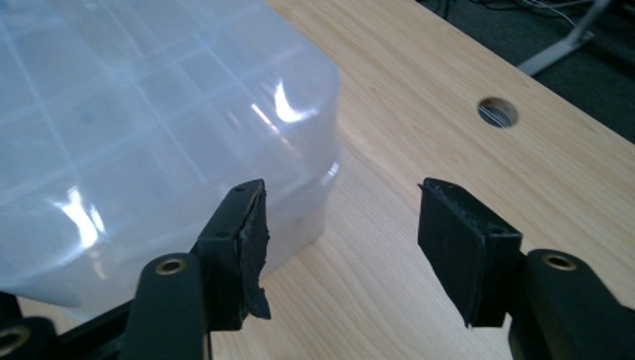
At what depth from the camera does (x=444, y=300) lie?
0.29 metres

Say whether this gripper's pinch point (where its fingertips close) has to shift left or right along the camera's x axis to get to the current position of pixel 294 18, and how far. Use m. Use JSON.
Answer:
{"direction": "left", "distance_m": 0.042}

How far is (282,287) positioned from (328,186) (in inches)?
4.40

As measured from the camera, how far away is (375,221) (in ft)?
1.06

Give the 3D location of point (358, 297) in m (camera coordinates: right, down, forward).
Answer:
(0.037, 0.104, 0.287)

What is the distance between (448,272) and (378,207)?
25.1 centimetres

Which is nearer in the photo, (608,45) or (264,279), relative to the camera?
(264,279)

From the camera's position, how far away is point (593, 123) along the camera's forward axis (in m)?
0.39

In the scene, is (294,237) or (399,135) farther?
(399,135)

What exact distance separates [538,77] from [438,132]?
1.30 meters

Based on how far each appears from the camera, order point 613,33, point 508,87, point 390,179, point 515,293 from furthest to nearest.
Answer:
1. point 613,33
2. point 508,87
3. point 390,179
4. point 515,293

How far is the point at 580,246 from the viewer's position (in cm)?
31.4

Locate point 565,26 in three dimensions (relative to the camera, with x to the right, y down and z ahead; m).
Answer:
(1.167, -0.721, 1.519)

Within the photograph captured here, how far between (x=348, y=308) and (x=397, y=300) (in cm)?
4.4

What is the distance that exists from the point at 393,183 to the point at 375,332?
0.15 metres

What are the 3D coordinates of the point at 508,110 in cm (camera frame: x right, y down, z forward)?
(23.9, -8.7, 40.4)

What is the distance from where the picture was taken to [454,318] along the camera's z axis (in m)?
0.28

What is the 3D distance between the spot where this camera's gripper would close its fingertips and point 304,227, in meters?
0.16

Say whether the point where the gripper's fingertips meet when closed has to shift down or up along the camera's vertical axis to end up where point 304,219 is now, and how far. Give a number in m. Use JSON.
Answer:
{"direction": "down", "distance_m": 0.024}

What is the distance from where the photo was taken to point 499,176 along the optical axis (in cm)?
35.2

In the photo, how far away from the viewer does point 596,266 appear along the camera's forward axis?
0.999 ft

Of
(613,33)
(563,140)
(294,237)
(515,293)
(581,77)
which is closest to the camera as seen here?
(515,293)

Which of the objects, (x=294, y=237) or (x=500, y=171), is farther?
(x=500, y=171)

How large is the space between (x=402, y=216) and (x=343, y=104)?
15.7cm

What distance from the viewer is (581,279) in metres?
0.06

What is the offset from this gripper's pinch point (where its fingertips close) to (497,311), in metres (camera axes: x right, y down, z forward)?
(0.031, 0.022, -0.042)

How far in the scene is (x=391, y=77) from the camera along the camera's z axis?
1.387 ft
